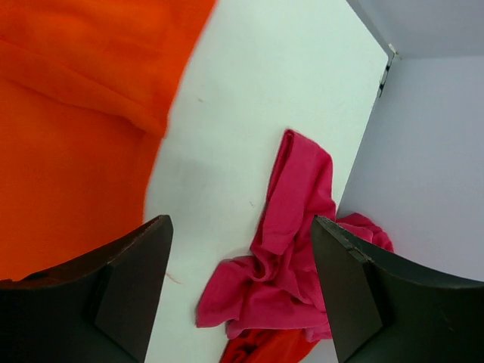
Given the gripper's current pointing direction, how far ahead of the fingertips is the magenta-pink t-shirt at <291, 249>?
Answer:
Close to 7.1 cm.
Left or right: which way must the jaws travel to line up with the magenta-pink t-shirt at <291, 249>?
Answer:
Right!
